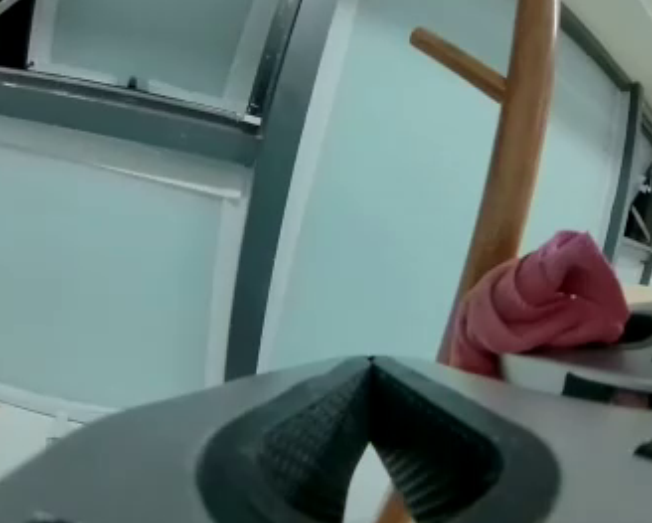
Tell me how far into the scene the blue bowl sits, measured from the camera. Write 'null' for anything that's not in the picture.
null
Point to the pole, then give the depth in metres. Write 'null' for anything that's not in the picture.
(x=523, y=66), 0.135 meters
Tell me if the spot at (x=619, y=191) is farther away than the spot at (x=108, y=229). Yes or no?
yes
